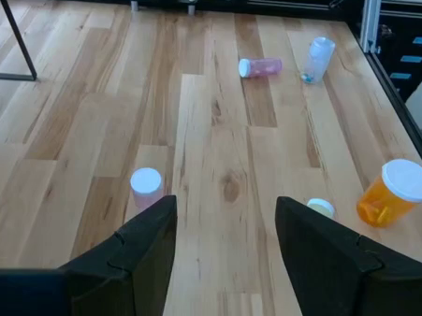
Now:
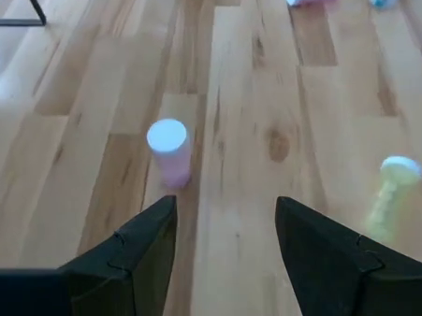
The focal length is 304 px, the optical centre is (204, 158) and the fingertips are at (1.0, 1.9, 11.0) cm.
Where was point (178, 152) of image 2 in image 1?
[155, 193]
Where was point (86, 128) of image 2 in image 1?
[72, 171]
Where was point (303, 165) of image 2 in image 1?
[249, 204]
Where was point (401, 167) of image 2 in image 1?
[320, 207]
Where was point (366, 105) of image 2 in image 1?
[297, 158]
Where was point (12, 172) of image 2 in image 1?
[6, 208]
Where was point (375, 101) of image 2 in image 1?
[304, 155]
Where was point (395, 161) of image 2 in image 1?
[315, 202]
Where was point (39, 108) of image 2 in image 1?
[30, 154]
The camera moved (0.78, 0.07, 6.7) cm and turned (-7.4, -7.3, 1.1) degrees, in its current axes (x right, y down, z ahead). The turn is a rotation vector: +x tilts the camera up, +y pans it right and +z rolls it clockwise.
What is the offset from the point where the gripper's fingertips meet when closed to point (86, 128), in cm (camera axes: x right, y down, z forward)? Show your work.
In image 1: (72, 171)
Lens distortion: small
Corrected for the turn = (72, 171) rotated by (7.4, 7.3, -1.1) degrees = (116, 134)
Disparity in x = 116 − 86 = 30 px
Pixels from centre = 116 − 204 = -88 px
Depth = (focal length × move right − pixels from centre × move ahead) ÷ disparity = (304 × 0.78 − (-88) × 6.7) ÷ 30 = (237.12 − (-589.6)) ÷ 30 = 826.72 ÷ 30 = 27.6 cm
Right of the camera = (x − centre x) × depth ÷ focal length = (86 − 204) × 27.6 ÷ 304 = -10.7 cm
Down from the camera = (y − centre y) × depth ÷ focal length = (128 − 158) × 27.6 ÷ 304 = -2.7 cm
From the fingertips = (right, down, depth) − fingertips = (-10.7, -2.7, 27.6) − (1.0, 1.9, 11.0) = (-11.7, -4.6, 16.6) cm
Is that point where the fingertips would close? no
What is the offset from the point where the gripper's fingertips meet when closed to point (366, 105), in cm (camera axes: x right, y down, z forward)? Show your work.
In image 1: (297, 158)
Lens distortion: small
Corrected for the turn = (297, 158) rotated by (7.4, 7.3, -1.1) degrees = (342, 115)
Disparity in x = 342 − 366 = -24 px
Pixels from centre = 342 − 204 = 138 px
Depth = (focal length × move right − pixels from centre × move ahead) ÷ disparity = (304 × 0.78 − 138 × 6.7) ÷ (-24) = (237.12 − 924.6) ÷ (-24) = -687.48 ÷ (-24) = 28.6 cm
Right of the camera = (x − centre x) × depth ÷ focal length = (366 − 204) × 28.6 ÷ 304 = 15.2 cm
Down from the camera = (y − centre y) × depth ÷ focal length = (105 − 158) × 28.6 ÷ 304 = -5.0 cm
From the fingertips = (right, down, depth) − fingertips = (15.2, -5.0, 28.6) − (1.0, 1.9, 11.0) = (14.2, -6.9, 17.6) cm
Is that point where the fingertips would close? no
